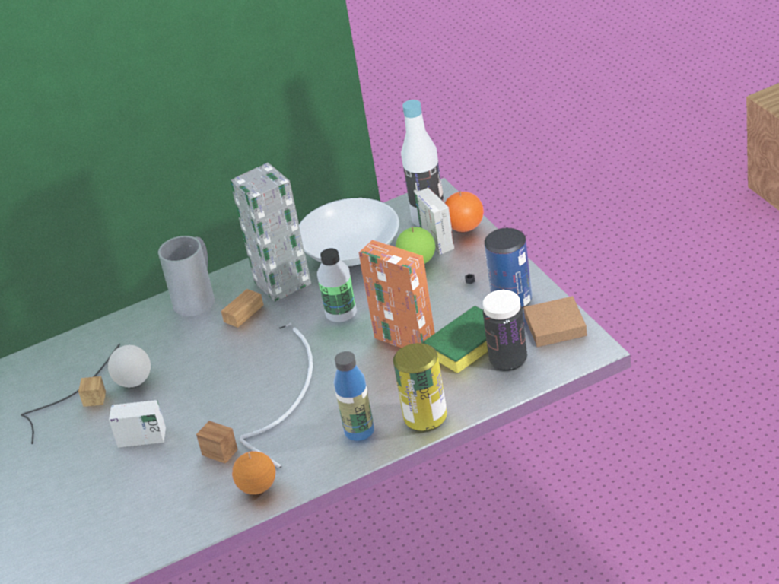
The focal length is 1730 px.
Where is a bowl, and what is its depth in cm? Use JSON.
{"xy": [348, 227], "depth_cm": 300.3}
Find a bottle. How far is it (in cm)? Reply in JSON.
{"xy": [335, 287], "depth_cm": 277.0}
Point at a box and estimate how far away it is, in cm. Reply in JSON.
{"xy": [434, 219], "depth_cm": 287.3}
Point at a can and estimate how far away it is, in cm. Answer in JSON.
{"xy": [508, 263], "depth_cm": 271.3}
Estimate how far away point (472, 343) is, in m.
2.680
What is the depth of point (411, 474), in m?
3.481
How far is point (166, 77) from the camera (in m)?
3.154
